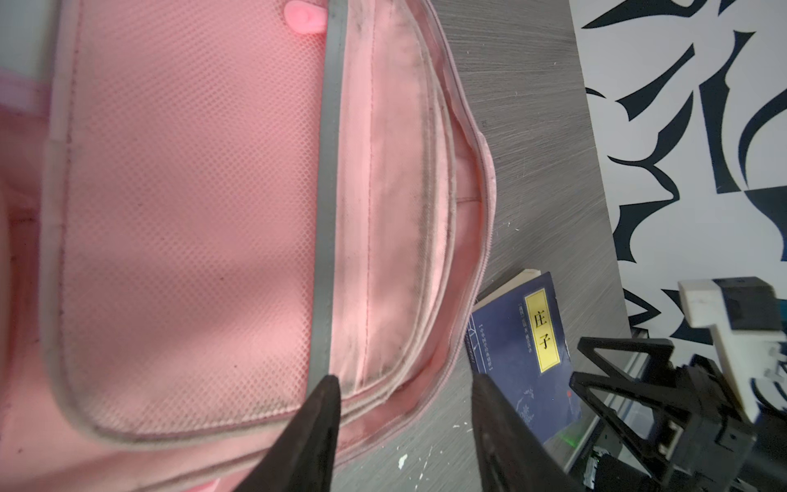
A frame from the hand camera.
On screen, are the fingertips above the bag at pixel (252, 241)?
No.
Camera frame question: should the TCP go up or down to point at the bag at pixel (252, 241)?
Up, toward the bag.
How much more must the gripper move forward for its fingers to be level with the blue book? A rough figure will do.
The blue book is 0.17 metres ahead.
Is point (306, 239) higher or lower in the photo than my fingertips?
Point (306, 239) is higher in the photo.
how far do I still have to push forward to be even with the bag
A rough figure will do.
Close to 0.05 metres.
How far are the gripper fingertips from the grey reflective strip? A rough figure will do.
I'd put it at 0.05 metres.
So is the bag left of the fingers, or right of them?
Going by the photo, left.
